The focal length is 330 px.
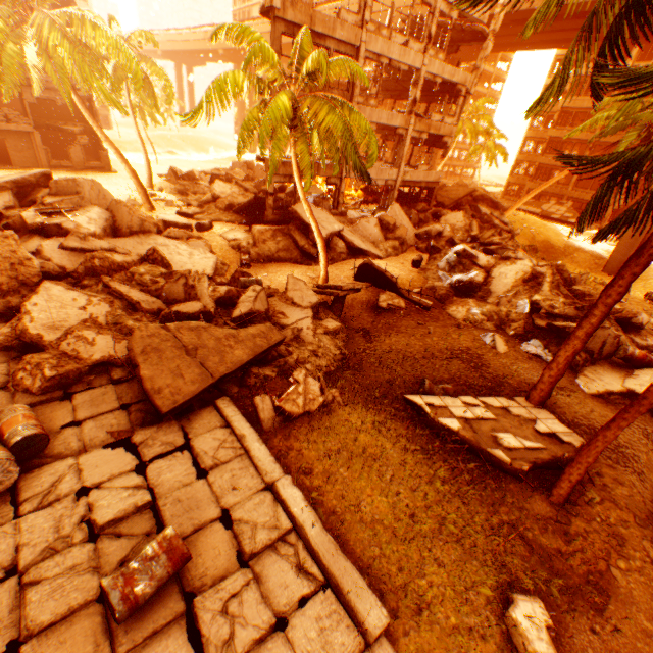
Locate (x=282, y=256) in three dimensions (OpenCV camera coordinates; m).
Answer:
(-2.27, -3.58, 16.70)

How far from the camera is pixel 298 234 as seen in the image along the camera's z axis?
55.7ft

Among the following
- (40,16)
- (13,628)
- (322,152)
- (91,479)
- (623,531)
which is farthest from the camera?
(40,16)

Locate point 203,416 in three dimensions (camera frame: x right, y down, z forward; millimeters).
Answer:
(-2624, 1927, 6969)

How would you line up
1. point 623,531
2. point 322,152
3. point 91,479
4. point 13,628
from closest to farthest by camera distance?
point 13,628, point 91,479, point 623,531, point 322,152

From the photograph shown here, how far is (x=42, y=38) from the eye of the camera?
14844 mm

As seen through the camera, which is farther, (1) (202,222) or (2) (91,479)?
(1) (202,222)

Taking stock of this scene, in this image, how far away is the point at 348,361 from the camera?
35.9 ft

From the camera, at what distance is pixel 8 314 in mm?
8781

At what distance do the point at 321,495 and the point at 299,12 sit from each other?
1836cm

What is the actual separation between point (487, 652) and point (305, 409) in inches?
186

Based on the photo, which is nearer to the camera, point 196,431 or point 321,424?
point 196,431

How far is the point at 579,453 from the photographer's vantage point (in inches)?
257

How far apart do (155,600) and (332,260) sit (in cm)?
1450

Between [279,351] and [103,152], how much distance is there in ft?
106

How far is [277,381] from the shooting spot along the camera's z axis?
861cm

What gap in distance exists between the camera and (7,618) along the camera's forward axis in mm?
3959

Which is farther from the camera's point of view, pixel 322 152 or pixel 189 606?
pixel 322 152

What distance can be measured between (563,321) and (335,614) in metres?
12.7

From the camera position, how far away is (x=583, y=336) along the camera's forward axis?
7762mm

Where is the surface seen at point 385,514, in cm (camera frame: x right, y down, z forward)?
(103, 332, 575)

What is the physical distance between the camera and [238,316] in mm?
9422

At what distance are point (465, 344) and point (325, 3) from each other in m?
50.2
